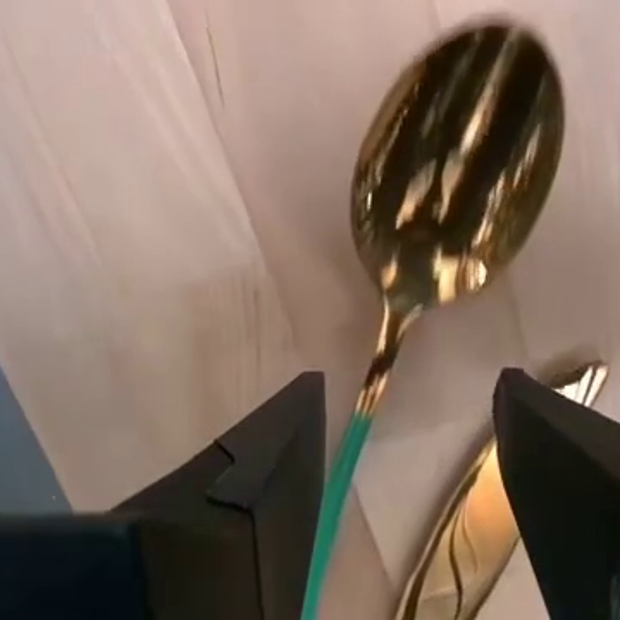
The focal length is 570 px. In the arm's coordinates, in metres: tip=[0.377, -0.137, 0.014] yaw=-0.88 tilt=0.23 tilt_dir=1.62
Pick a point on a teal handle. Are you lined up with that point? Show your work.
Teal handle: at (352, 450)
Spot straight below the gripper: (414, 373)
Gap right in the picture ≈ -0.014 m
Gap up in the picture ≈ -0.018 m
Picture right, in the arm's axes = (cos(yaw), sin(yaw)) = (cos(-0.88), sin(-0.88)) = (0.637, -0.771)
Picture up, in the arm's axes = (-sin(yaw), cos(yaw)) = (0.771, 0.637)
Move = gap right × picture right + gap up × picture up = -0.014 × (0.637, -0.771) + (-0.018) × (0.771, 0.637) = (-0.023, -0.001) m
Goal = tip + move = (0.377, -0.137) + (-0.023, -0.001) = (0.354, -0.138) m
Distance to move = √((-0.023)² + (-0.001)²) = 0.023 m
Lined up (within 0.02 m)? 0.023 ≥ 0.02, so no
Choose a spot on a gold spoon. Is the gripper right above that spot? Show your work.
Gold spoon: at (462, 147)
Spot straight below the gripper: (414, 373)
Gap right in the picture ≈ 0.009 m
Gap up in the picture ≈ 0.048 m
Picture right, in the arm's axes = (cos(yaw), sin(yaw)) = (cos(-0.88), sin(-0.88)) = (0.637, -0.771)
Picture up, in the arm's axes = (-sin(yaw), cos(yaw)) = (0.771, 0.637)
Move = gap right × picture right + gap up × picture up = 0.009 × (0.637, -0.771) + 0.048 × (0.771, 0.637) = (0.043, 0.024) m
Goal = tip + move = (0.377, -0.137) + (0.043, 0.024) = (0.420, -0.113) m
Distance to move = √(0.043² + 0.024²) = 0.049 m
Lined up (within 0.02 m)? 0.049 ≥ 0.02, so no
